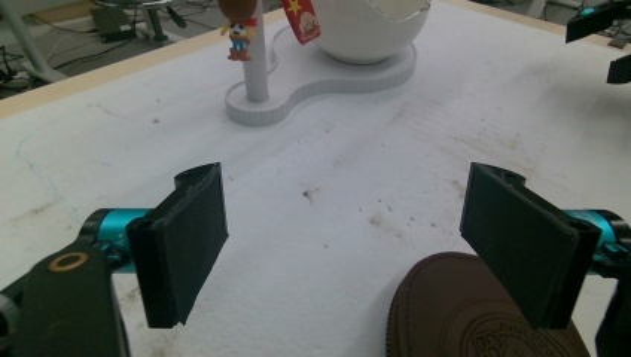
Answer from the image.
Input: What's the depth to the surface at (503, 192) in cm? Number only.
Output: 8.7
Input: what is distance of the surface at (393, 43) to the camera
In cm, please. Number only.
Output: 31.1
Input: Find the depth of the surface at (15, 84). In cm, please. Number only.
Output: 141.9
Input: Where along the depth axis is the surface at (119, 34), counting from the camera in cm? Number only.
Output: 177.6
Input: Which lies at the greater depth: the surface at (149, 116) or the surface at (238, 177)?
Output: surface at (149, 116)
Input: Estimate the true distance between the surface at (456, 153) and the surface at (393, 43). In cm, please. Number only.
Output: 12.4
